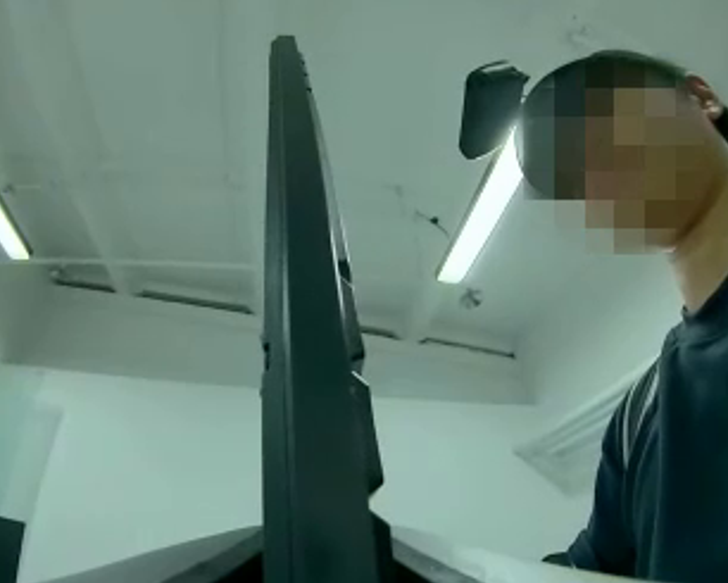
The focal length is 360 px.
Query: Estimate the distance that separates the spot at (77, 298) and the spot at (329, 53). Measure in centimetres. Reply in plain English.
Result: Measured point to point, the spot at (77, 298) and the spot at (329, 53) are 320.5cm apart.
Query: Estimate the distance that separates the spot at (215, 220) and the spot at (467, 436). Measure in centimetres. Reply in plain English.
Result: Measured point to point, the spot at (215, 220) and the spot at (467, 436) are 294.4cm apart.
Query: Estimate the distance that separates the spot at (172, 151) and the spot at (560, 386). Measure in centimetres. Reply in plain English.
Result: Measured point to point, the spot at (172, 151) and the spot at (560, 386) are 419.1cm apart.
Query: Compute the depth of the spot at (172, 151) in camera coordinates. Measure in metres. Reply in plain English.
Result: The spot at (172, 151) has a depth from the camera of 2.247m.
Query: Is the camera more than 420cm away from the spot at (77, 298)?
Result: No.
